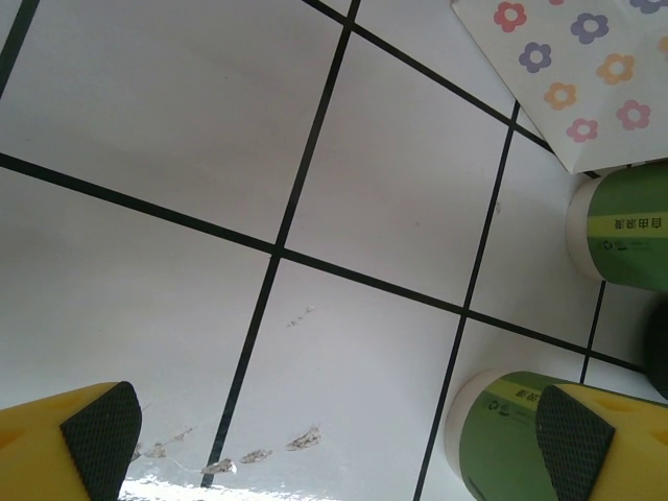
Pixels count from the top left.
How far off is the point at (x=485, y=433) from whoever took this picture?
17.5 centimetres.
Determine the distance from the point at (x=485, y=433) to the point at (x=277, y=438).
8.8 centimetres.
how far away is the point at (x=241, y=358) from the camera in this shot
15.7 centimetres.
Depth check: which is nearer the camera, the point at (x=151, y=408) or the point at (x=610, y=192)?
The point at (x=151, y=408).
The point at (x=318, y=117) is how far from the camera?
16.8 centimetres.
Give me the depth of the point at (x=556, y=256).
22.8 centimetres.
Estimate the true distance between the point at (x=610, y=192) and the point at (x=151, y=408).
23.4 centimetres.
